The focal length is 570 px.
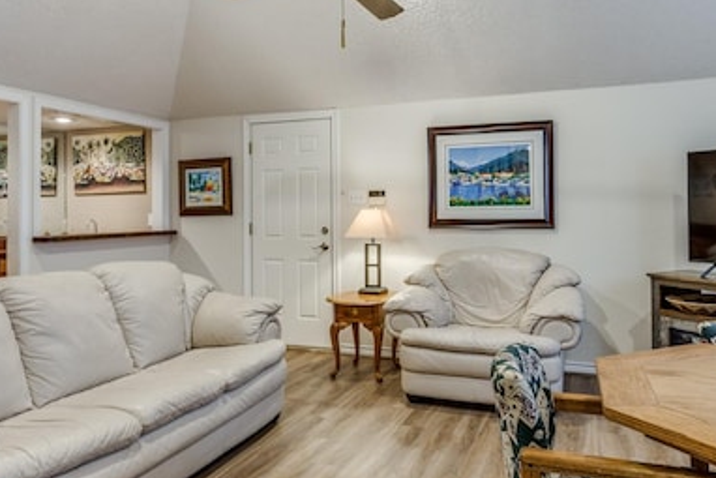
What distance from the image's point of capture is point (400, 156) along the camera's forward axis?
482 cm

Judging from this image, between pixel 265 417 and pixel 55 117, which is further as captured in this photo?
pixel 55 117

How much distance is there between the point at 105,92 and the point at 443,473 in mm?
3820

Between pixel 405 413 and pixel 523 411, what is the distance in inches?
83.5

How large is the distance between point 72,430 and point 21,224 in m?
2.64

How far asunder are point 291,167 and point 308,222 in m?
0.53

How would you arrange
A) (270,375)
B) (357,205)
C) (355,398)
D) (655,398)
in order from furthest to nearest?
1. (357,205)
2. (355,398)
3. (270,375)
4. (655,398)

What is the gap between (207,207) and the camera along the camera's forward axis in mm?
5455

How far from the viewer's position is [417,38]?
159 inches

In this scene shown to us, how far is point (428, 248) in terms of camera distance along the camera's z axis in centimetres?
476

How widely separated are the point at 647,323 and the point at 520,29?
231cm

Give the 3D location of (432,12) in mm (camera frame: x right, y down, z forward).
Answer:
(501, -1547, 3785)

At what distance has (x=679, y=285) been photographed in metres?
3.74

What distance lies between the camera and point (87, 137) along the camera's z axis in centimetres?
647

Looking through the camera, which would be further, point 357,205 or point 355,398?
point 357,205

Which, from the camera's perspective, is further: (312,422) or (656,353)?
(312,422)

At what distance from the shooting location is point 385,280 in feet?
16.0

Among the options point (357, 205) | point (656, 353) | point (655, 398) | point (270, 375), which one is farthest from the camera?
point (357, 205)

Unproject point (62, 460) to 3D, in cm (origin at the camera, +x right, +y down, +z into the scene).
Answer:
(-99, 73, 193)

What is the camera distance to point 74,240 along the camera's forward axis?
451 cm

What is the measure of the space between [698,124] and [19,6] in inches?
181

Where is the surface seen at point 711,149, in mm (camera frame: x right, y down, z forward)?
(2485, -642, 4007)

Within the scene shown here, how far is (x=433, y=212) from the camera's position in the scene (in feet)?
15.4
